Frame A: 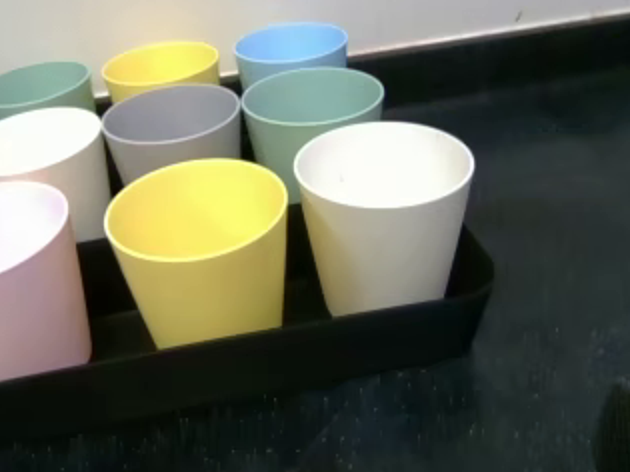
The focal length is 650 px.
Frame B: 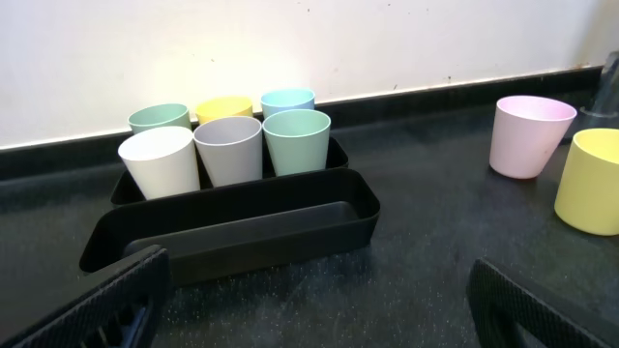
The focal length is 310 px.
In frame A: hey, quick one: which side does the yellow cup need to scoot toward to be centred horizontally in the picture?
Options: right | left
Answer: right
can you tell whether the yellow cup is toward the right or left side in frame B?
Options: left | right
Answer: right
